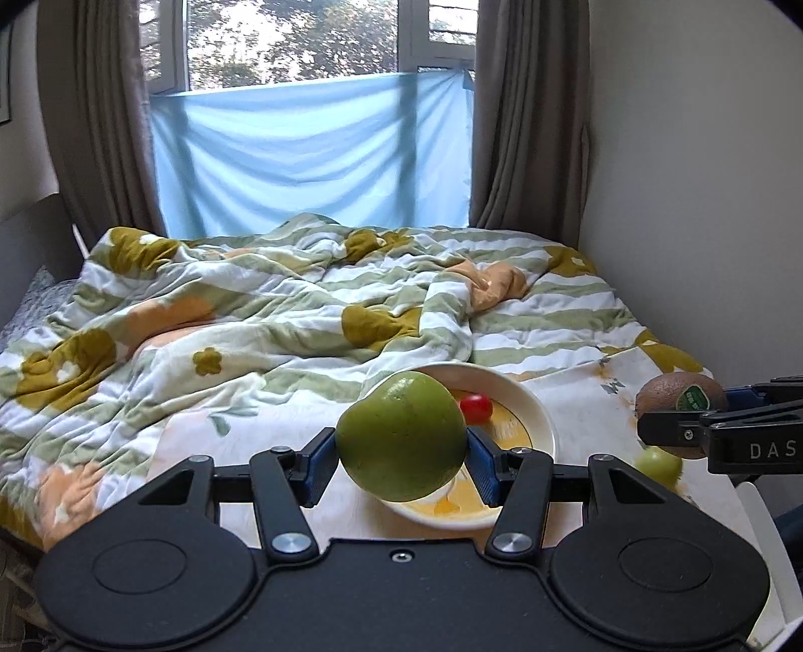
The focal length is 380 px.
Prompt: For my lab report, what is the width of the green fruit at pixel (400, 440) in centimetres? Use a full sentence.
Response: Side to side, the width of the green fruit at pixel (400, 440) is about 4.7 centimeters.

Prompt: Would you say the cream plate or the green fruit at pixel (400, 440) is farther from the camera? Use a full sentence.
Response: Of the two, the cream plate and the green fruit at pixel (400, 440), the farther is the cream plate.

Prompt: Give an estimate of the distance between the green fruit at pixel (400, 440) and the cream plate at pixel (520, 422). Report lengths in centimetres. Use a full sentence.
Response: The direct distance between the green fruit at pixel (400, 440) and the cream plate at pixel (520, 422) works out to 29.0 centimeters.

